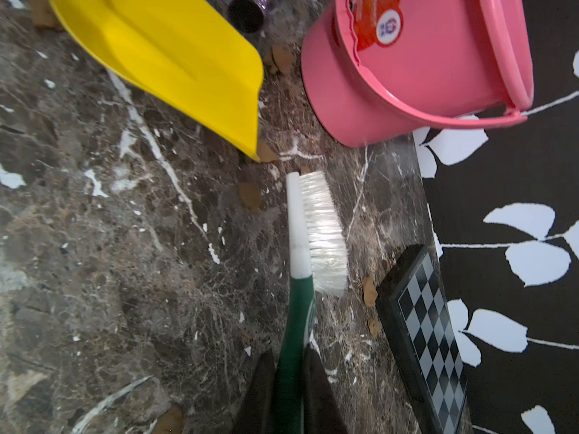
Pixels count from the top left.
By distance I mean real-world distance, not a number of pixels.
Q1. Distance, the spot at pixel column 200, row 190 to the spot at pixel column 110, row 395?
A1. 143 mm.

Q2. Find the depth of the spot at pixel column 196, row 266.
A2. 193 mm.

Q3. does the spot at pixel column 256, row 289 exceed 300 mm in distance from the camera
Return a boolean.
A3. False

